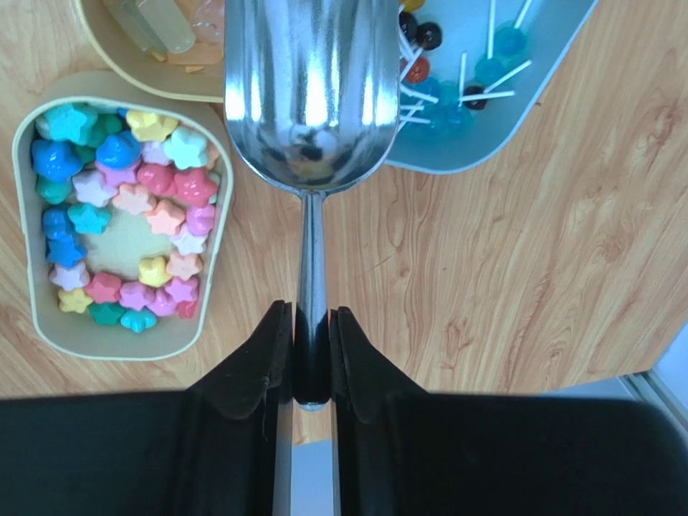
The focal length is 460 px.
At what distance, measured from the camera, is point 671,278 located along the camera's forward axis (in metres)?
0.47

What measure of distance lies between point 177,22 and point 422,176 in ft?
0.59

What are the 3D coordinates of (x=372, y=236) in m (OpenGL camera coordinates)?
(0.021, 0.016, -0.348)

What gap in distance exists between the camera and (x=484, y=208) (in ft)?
1.16

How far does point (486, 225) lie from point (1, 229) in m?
0.34

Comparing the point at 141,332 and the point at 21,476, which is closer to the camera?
the point at 21,476

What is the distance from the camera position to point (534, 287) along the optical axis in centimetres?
43.5

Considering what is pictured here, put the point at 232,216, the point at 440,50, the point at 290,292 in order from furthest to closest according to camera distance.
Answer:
the point at 290,292, the point at 232,216, the point at 440,50

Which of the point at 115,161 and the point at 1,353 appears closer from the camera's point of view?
the point at 115,161

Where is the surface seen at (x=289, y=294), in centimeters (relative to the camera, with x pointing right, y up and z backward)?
(-4.4, -3.0, -37.0)

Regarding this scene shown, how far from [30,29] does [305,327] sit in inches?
8.12

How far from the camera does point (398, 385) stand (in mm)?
80

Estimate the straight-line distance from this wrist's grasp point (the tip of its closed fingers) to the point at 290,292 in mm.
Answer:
222

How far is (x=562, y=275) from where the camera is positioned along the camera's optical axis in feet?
1.42

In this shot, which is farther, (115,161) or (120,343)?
(120,343)

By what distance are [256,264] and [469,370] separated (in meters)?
0.29

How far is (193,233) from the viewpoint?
11.21 inches

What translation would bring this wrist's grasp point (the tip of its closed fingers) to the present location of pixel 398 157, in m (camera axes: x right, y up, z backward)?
(0.039, 0.072, -0.107)

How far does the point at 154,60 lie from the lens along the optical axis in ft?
0.70

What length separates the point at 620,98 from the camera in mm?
313

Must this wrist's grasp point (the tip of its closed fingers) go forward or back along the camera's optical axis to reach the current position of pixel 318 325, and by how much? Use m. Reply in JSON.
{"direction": "back", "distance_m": 0.029}

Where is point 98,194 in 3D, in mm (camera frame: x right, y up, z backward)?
(-138, 36, -250)

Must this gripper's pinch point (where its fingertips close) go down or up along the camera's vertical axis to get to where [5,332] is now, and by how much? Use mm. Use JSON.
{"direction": "down", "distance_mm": 39}

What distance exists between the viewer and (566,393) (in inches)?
24.55

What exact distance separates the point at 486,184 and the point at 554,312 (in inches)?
7.91

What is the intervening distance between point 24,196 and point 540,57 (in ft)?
0.89

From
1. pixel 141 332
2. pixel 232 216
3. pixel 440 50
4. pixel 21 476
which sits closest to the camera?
pixel 21 476
